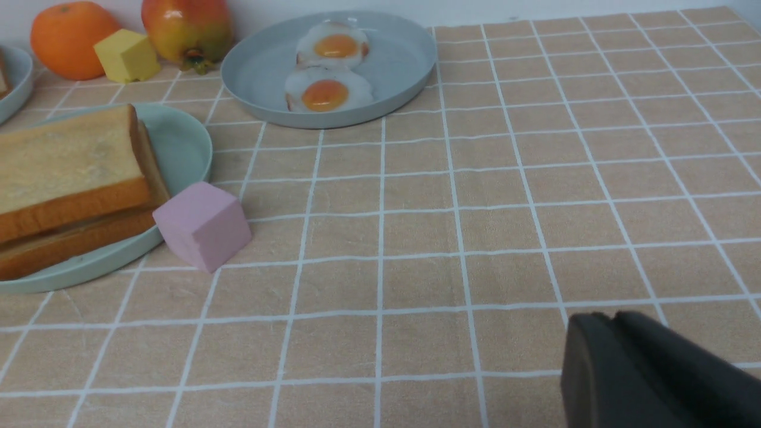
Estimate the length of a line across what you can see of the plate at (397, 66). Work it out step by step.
Real size ≈ 18.5 cm
Edges: (225, 87), (436, 52)
Apparent size = sqrt((436 - 225)^2 + (87 - 52)^2) = 214 px
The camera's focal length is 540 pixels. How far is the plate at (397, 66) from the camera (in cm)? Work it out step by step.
Distance = focal length * real size / apparent size = 540 * 18.5 / 214 = 46.7 cm
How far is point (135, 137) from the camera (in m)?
0.363
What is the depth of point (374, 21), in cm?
52.9
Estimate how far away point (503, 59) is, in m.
0.486
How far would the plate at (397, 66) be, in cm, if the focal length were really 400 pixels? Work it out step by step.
Distance = focal length * real size / apparent size = 400 * 18.5 / 214 = 34.6 cm
